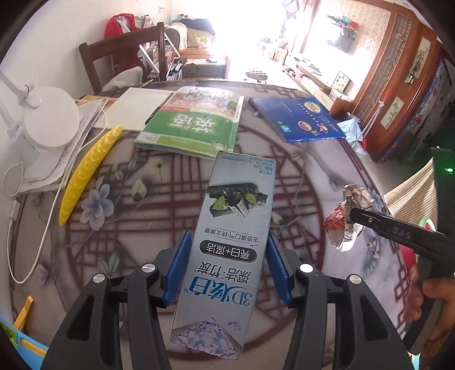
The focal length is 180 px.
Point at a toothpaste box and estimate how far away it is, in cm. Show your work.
Pixel: (227, 242)
Edge pixels: (191, 246), (263, 262)
Span in the image = sqrt((263 - 191)**2 + (262 - 246)**2) = 74 px
True span ~ 4.6 cm
Depth = focal length * true span / span in the image = 180 * 4.6 / 74 = 11.2 cm
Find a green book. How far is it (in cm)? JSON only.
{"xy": [196, 122], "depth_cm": 32.6}
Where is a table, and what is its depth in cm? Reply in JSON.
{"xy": [324, 178], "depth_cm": 31.3}
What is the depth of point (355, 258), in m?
0.227
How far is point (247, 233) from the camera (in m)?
0.110
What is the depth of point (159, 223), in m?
0.223
